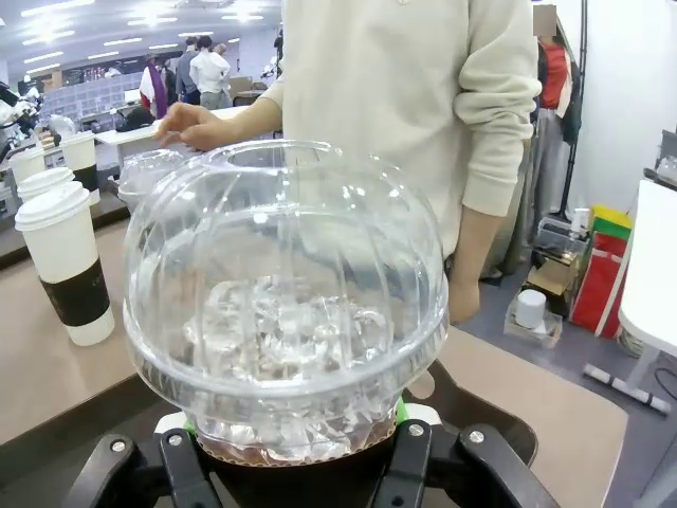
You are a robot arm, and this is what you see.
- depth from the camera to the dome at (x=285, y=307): 0.083 m.
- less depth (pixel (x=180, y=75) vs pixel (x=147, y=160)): Pixel (x=147, y=160).
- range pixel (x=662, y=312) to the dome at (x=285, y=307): 0.592 m.
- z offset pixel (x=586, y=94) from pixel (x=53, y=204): 1.836 m.
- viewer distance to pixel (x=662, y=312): 0.415 m.
